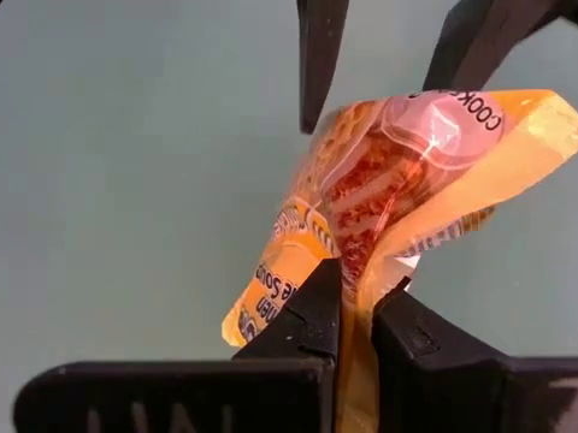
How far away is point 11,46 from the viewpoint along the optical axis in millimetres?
277

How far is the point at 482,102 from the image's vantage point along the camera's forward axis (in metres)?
0.082

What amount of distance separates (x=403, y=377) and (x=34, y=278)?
0.732ft

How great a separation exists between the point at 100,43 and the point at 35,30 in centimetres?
5.1

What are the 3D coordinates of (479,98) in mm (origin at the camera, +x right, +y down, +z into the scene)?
(41, -26, 82)

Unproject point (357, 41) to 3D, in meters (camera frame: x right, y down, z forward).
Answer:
(0.044, -0.112, 0.248)

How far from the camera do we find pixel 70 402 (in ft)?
0.120

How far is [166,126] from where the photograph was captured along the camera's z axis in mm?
242

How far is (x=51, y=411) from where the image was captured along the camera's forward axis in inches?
1.46

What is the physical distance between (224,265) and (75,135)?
128 millimetres

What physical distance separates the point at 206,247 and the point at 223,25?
152mm

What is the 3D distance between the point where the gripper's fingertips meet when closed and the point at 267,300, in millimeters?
27

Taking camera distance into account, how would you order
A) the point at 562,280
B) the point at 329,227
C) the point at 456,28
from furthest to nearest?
the point at 562,280, the point at 456,28, the point at 329,227

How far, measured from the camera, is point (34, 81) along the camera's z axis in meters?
0.265

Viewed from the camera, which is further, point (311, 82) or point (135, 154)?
point (135, 154)

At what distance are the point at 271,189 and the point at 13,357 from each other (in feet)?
0.515

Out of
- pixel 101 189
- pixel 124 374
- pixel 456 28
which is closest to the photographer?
pixel 124 374

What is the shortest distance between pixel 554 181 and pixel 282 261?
0.177m

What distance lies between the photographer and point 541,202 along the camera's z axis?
0.203 metres

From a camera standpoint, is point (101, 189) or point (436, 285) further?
point (101, 189)

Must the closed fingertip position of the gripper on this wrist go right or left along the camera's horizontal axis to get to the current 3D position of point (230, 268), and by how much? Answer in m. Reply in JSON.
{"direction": "left", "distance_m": 0.048}

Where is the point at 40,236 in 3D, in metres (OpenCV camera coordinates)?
(-0.139, 0.011, 0.227)

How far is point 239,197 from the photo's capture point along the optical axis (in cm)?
22.2

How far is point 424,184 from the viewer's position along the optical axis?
0.083 metres

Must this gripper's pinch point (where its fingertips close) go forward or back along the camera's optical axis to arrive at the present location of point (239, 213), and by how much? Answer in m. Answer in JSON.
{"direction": "forward", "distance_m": 0.111}

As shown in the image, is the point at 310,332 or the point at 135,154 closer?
the point at 310,332

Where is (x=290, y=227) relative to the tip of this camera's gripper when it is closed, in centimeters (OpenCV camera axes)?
(-1.7, -1.5, 0.8)
